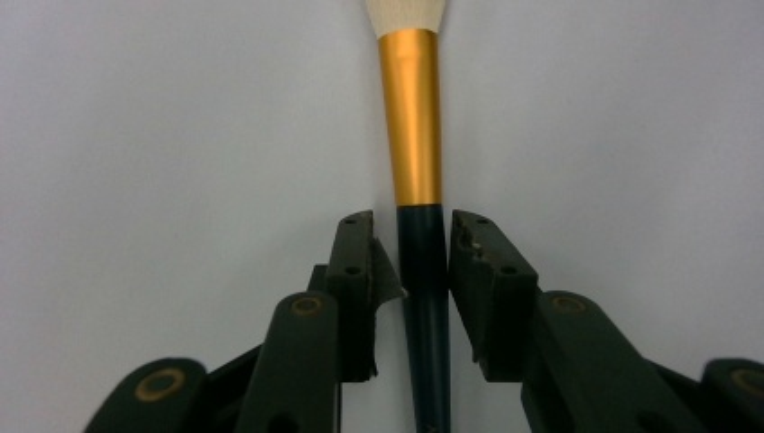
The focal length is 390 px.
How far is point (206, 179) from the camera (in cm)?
11.5
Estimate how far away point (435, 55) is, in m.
0.10
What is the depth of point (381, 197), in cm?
11.5
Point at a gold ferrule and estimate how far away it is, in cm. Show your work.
Position in the image: (406, 46)
Opposite edges: (389, 118), (439, 116)
Size in pixels = sqrt((439 - 389)^2 + (118 - 116)^2) = 50 px
Real size: about 1.2 cm
Depth = focal length * real size / size in pixels = 390 * 1.2 / 50 = 9.4 cm
